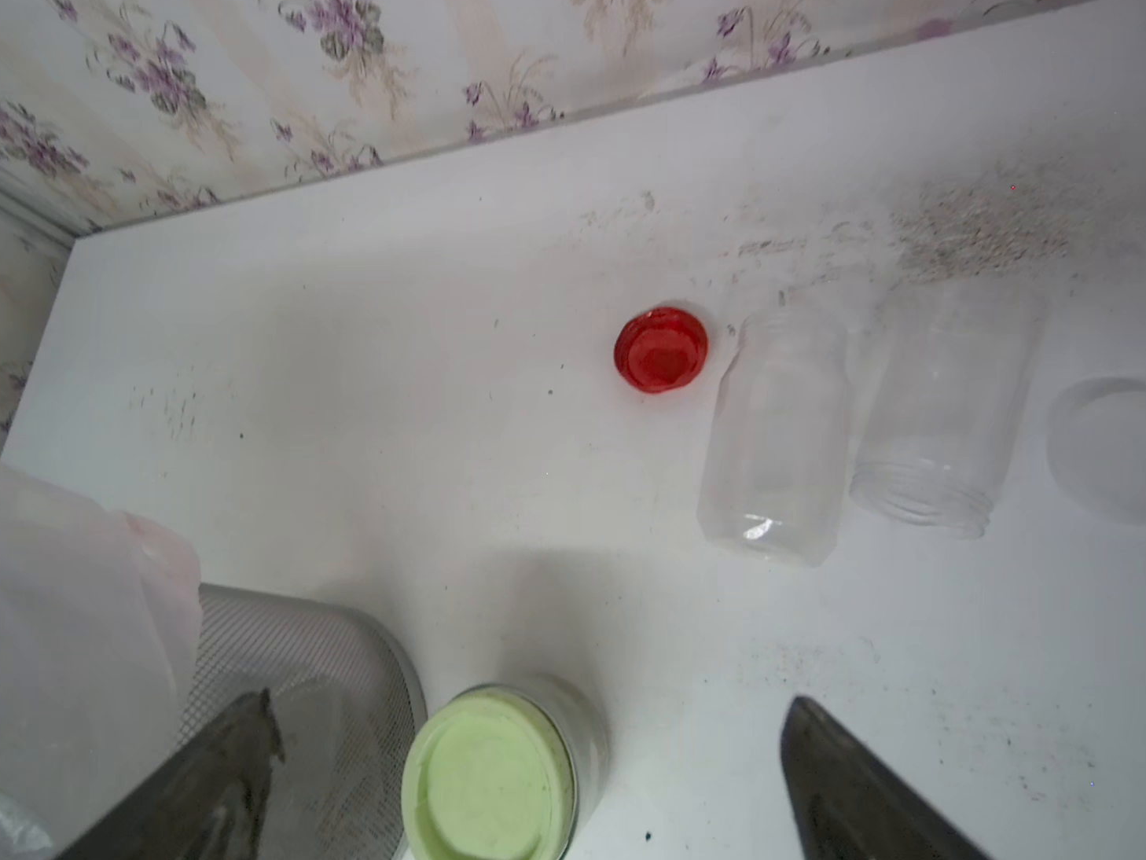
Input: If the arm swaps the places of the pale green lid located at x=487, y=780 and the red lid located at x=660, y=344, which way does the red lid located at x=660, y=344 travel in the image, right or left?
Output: left
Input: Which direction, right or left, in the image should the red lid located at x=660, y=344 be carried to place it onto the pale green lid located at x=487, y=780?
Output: left
